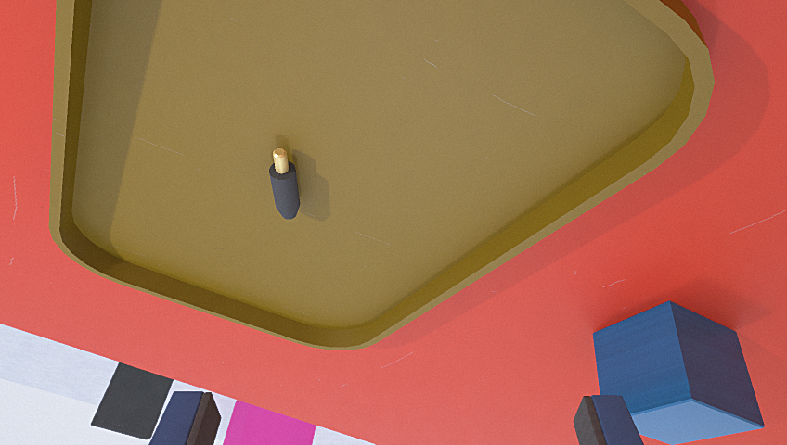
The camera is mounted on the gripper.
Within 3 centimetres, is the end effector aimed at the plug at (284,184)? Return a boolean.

False

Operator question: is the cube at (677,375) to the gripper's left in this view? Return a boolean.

False

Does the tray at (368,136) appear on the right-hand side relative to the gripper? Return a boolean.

False

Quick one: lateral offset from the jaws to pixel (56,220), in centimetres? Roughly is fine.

Close to 17 centimetres left.

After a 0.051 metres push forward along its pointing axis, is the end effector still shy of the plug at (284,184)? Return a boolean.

True

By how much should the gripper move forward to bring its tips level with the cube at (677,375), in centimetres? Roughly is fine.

9 centimetres along the approach axis.

